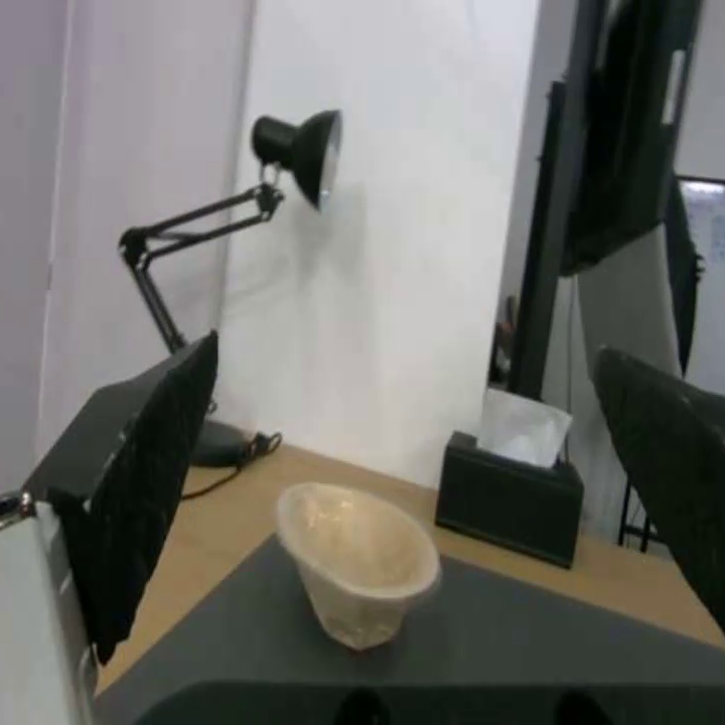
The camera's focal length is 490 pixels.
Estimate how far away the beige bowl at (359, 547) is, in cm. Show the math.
Actual size ≈ 17.1 cm
Opposite edges: (329, 485), (398, 627)
Apparent size = √((398 - 329)² + (627 - 485)²) = 158 px
Distance from the camera = focal length × actual size / apparent size = 490 × 17.1 / 158 = 53.0 cm
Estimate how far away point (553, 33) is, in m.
2.727
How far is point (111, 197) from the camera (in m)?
1.016
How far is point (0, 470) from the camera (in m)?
1.007
